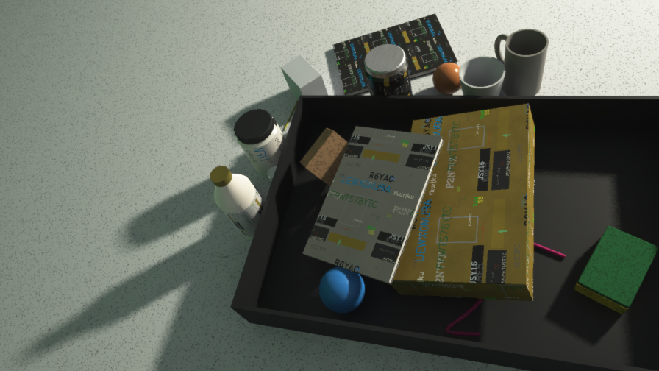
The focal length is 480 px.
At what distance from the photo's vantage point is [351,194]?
720mm

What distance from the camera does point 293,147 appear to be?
84.0cm

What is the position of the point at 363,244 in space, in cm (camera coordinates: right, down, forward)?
(4.8, 8.4, 67.3)

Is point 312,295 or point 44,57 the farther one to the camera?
point 44,57

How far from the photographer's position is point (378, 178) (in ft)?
2.323

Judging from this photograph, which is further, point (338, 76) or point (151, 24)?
point (151, 24)

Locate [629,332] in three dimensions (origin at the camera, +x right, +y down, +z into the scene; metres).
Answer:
(0.380, 0.186, 0.604)

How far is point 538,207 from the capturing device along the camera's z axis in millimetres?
721

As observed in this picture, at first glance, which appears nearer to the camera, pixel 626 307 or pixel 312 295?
pixel 626 307

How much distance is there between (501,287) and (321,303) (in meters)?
0.267

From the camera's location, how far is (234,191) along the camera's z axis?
0.714 m

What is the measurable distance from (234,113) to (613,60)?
0.719m

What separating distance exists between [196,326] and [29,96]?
0.844m

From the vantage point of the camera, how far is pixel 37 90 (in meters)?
1.217

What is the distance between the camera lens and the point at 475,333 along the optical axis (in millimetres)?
643

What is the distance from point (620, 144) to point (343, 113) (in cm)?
45.5

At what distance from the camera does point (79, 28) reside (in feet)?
4.362
